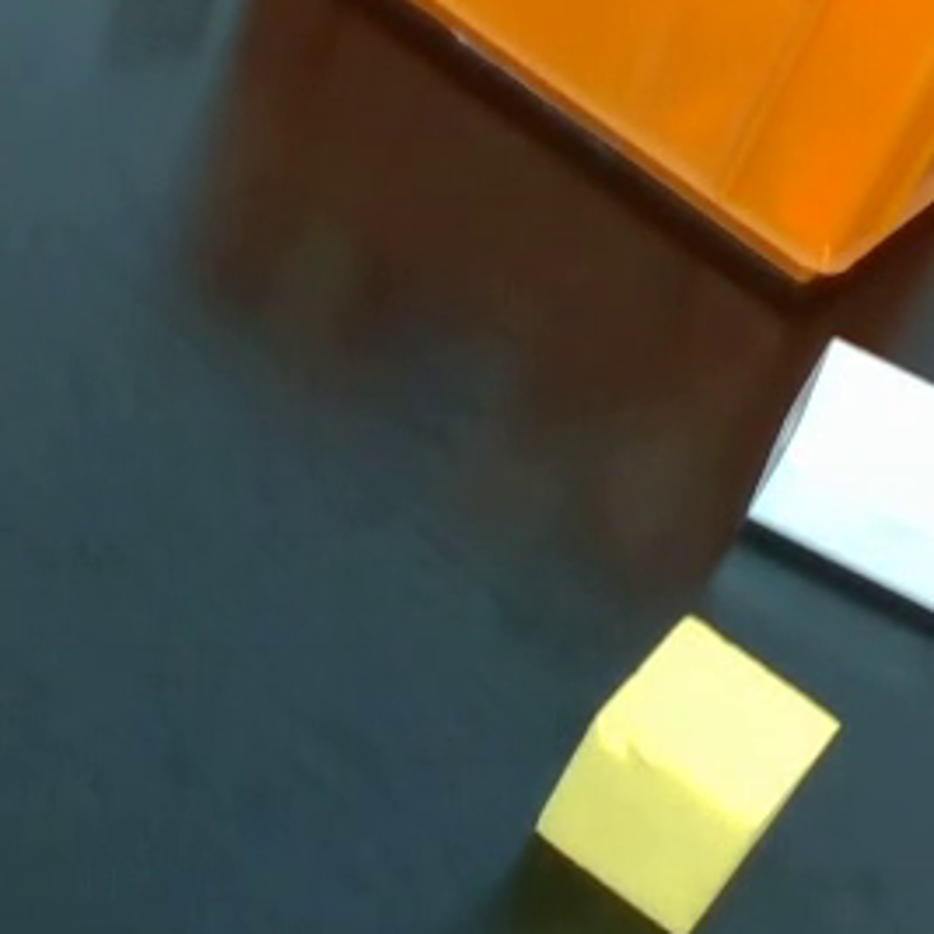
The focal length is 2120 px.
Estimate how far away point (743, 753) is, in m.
0.382
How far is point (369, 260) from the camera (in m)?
0.503
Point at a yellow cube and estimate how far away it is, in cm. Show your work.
Position in the image: (690, 760)
Edges: (603, 881), (759, 666)
Apparent size = √((759 - 603)² + (881 - 666)²) = 266 px
Real size ≈ 5.0 cm
Distance = focal length · real size / apparent size = 2120 · 5.0 / 266 = 39.8 cm
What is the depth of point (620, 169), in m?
0.571
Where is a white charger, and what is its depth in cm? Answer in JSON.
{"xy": [893, 480], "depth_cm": 47.5}
